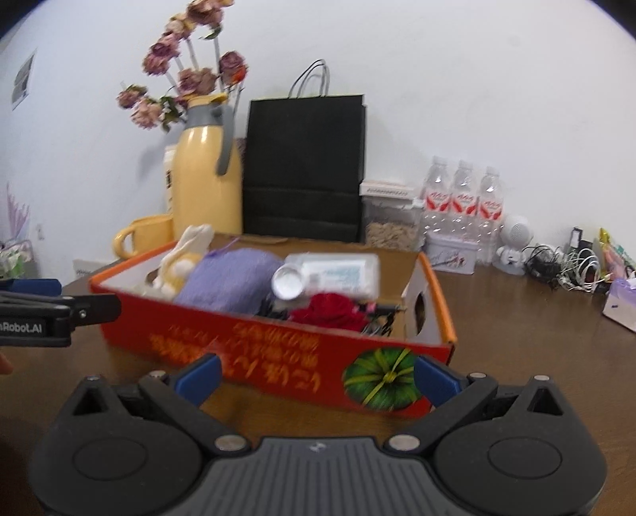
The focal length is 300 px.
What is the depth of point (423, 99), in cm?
53.4
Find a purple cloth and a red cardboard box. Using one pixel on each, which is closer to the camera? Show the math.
Purple cloth: at (230, 282), depth ≈ 24.6 cm
Red cardboard box: at (336, 368), depth ≈ 19.1 cm
Depths: 19.1 < 24.6
Answer: red cardboard box
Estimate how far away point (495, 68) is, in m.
0.450
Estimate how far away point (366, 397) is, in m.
0.196
